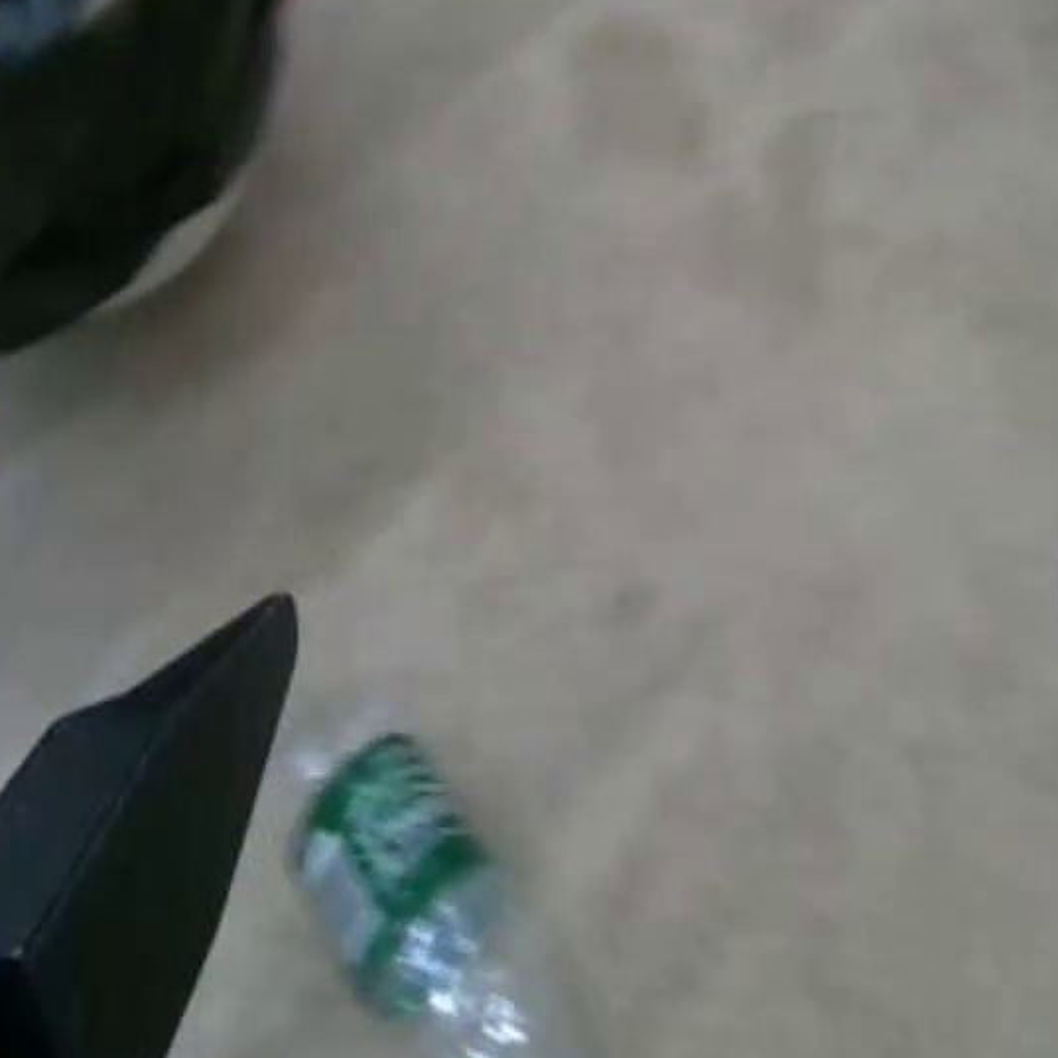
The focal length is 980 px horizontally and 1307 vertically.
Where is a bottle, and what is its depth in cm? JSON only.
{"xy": [428, 932], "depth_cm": 33.0}
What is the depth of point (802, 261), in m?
0.532
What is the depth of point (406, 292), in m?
0.545
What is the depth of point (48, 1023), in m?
0.073
